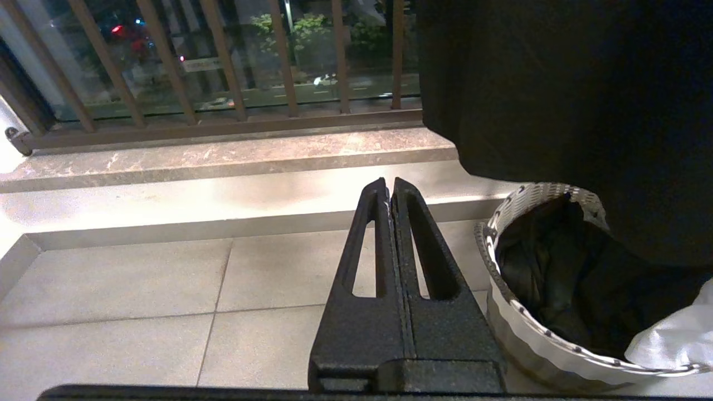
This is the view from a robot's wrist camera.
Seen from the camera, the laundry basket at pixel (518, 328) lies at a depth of 54.3 centimeters.
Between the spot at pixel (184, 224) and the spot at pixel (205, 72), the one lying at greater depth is the spot at pixel (184, 224).
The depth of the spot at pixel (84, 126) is 86.9 centimeters.
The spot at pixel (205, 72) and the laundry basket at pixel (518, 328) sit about 81.5 centimeters from each other.
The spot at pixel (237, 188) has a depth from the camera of 93.9 centimeters.
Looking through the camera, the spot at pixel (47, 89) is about 87.5 centimeters away.
